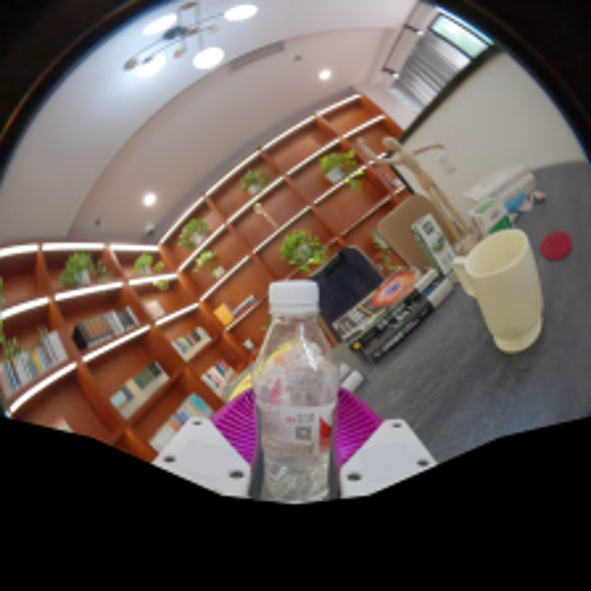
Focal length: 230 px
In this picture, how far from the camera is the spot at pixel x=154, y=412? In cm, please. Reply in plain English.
About 124 cm.

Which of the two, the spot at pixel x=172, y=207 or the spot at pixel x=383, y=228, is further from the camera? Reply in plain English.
The spot at pixel x=172, y=207 is deeper.

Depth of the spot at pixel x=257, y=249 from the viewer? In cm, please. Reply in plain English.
Depth: 237 cm.

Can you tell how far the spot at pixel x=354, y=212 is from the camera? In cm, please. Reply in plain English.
Estimated at 239 cm.

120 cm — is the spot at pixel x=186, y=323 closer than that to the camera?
no

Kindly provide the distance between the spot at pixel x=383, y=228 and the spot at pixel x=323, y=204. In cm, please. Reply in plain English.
I get 151 cm.

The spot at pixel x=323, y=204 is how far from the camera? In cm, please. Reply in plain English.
238 cm or so.

